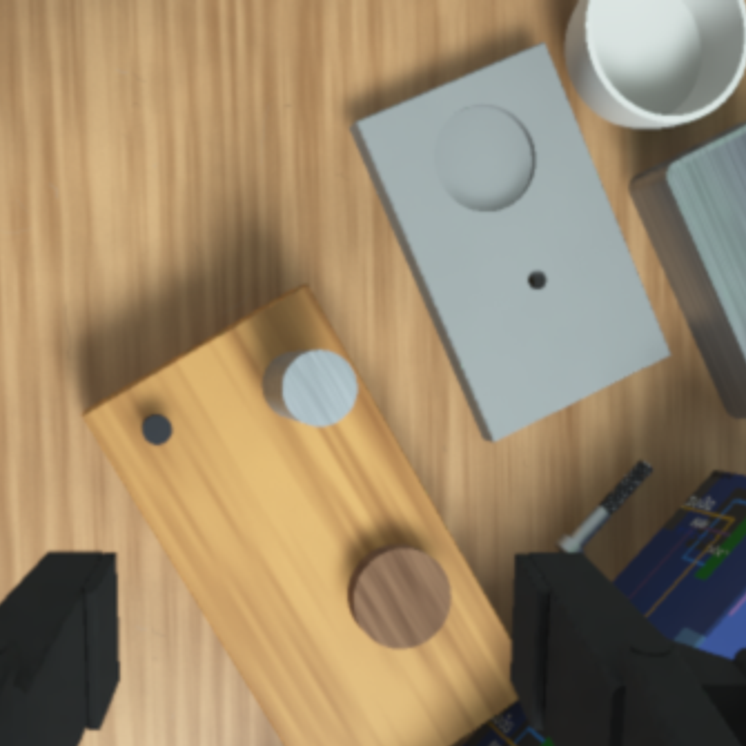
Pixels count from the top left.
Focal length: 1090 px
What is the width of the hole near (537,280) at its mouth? 6 mm
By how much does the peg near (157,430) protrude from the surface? 6 mm
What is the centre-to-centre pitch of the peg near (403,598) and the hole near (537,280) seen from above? 106 mm
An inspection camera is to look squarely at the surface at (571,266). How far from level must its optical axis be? 90°
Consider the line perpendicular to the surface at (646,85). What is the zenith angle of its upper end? 0°
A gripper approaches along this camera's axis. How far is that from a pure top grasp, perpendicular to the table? 14°
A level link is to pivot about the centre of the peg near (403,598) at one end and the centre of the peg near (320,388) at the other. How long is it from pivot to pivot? 68 mm
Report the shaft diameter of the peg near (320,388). 19 mm
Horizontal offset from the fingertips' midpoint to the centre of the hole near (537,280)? 121 mm
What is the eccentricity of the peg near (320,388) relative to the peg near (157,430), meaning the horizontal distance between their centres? 41 mm
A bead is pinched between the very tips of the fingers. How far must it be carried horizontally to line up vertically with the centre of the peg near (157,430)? 28 mm
